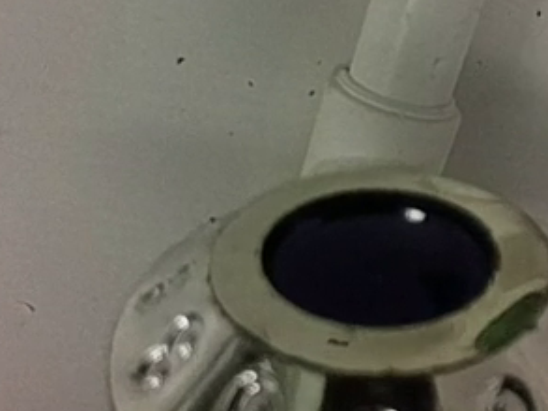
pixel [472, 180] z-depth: 19.3 centimetres.
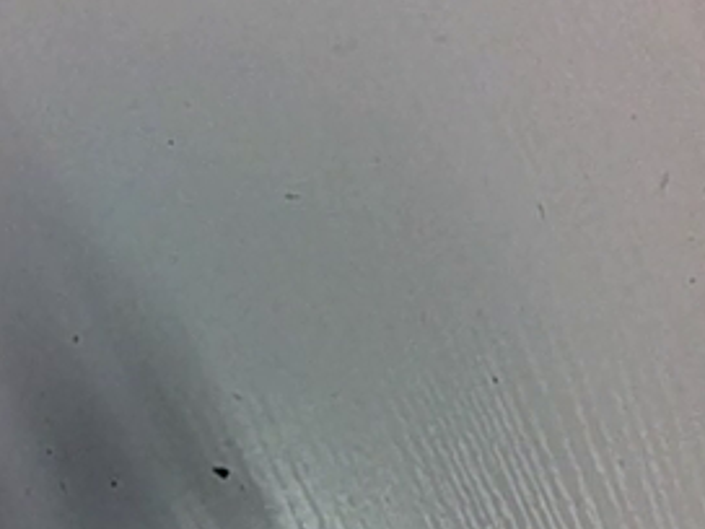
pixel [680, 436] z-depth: 20.2 centimetres.
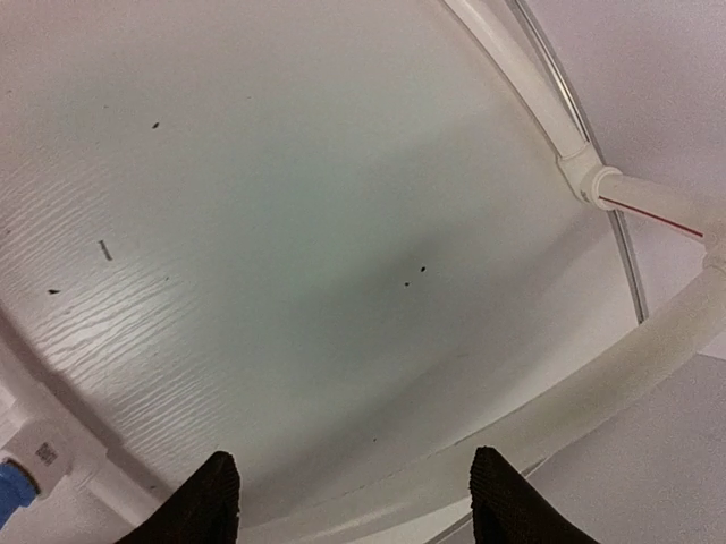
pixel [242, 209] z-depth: 22.4 centimetres.
